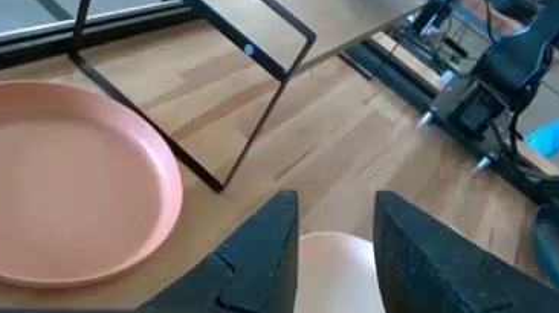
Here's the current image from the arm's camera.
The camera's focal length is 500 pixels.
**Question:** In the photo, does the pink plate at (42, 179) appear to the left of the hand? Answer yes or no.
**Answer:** yes

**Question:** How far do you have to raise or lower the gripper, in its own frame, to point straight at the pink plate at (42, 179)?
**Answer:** 10.7 cm down

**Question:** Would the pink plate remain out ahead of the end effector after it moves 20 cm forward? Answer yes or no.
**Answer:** yes

